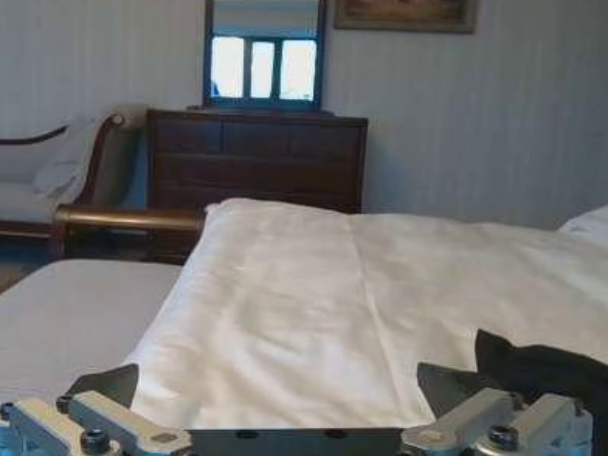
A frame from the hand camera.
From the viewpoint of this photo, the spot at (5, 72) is 3.58 m away.
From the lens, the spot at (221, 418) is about 0.55 m away.
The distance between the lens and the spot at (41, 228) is 2.98 m.
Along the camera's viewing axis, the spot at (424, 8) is 3.59 m out.
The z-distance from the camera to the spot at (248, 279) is 1.03 m.
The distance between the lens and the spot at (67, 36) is 3.56 m.
